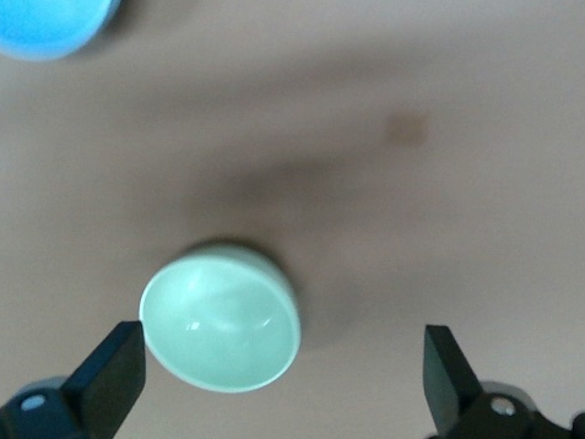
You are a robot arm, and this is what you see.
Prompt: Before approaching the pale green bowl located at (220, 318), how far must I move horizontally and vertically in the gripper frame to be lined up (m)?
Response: left 0.074 m / down 0.107 m

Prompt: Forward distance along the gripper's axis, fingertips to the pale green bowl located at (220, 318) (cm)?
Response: ~24.0 cm

